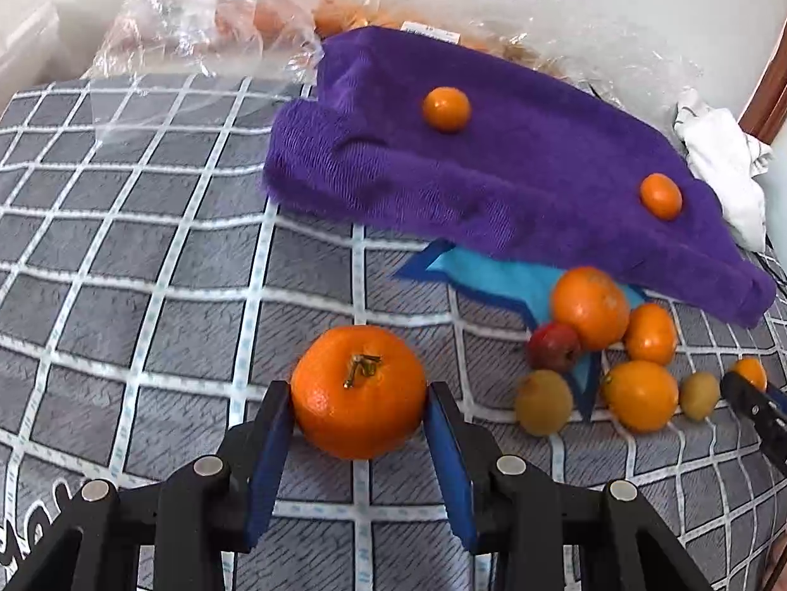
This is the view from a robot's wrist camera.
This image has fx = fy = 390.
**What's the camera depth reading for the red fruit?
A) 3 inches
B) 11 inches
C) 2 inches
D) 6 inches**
D

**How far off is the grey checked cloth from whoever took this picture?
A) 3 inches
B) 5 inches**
B

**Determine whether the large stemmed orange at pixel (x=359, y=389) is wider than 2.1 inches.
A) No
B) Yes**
A

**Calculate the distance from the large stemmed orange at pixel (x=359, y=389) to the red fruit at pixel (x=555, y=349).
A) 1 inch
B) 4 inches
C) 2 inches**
B

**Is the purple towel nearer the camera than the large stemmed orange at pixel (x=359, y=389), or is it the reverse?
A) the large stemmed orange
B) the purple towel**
A

